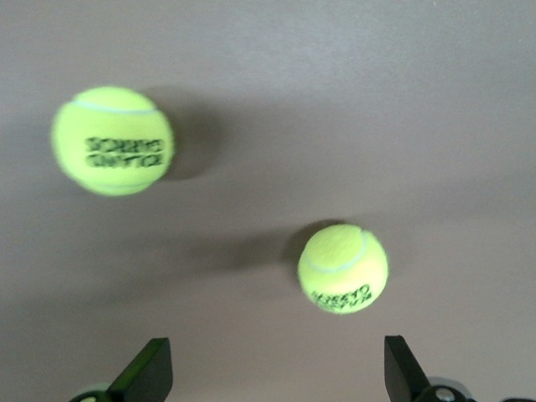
gripper translation to the fuzzy yellow-green tennis ball seen at [113, 144] (inches; positive means right and up and forward): [-3.8, 3.7, 2.2]
